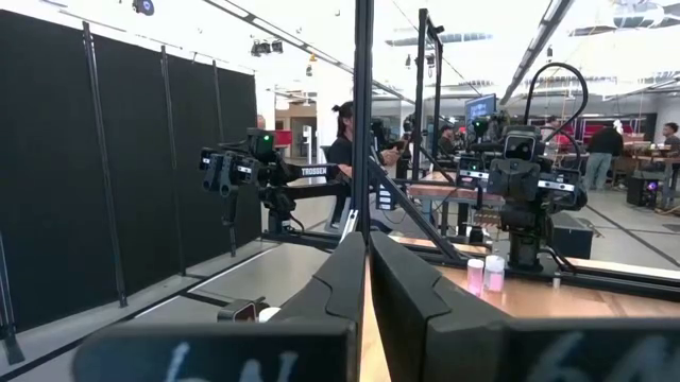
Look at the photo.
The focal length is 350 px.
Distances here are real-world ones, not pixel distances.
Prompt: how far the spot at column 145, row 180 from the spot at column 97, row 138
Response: The distance from the spot at column 145, row 180 to the spot at column 97, row 138 is 0.47 meters.

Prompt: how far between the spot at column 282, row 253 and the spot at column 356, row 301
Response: A straight line from the spot at column 282, row 253 to the spot at column 356, row 301 would be 3.82 meters long.

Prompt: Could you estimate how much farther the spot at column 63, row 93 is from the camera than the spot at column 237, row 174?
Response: The additional distance from the camera to the spot at column 63, row 93, beyond the spot at column 237, row 174, is 1.27 meters.

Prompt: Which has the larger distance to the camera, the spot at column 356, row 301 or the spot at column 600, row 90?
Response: Between the spot at column 356, row 301 and the spot at column 600, row 90, the object deeper in the scene is the spot at column 600, row 90.

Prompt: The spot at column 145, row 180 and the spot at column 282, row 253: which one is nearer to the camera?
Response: Out of the spot at column 145, row 180 and the spot at column 282, row 253, closest to the camera is the spot at column 145, row 180.

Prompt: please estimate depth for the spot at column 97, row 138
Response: Measured from the camera, the spot at column 97, row 138 is 2.36 meters away.

